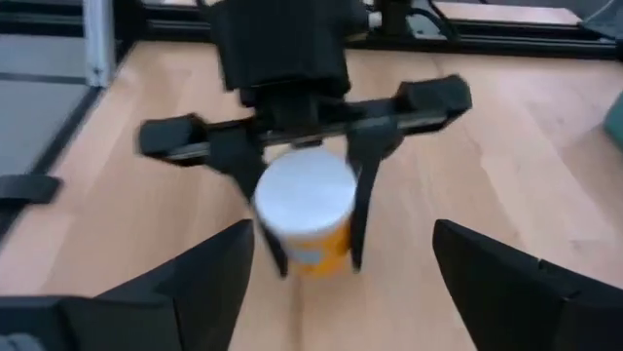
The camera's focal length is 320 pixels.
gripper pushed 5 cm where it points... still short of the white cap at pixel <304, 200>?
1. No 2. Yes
1
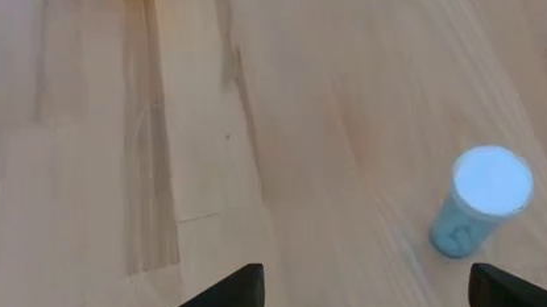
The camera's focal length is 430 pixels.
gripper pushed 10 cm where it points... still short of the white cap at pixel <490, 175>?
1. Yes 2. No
2
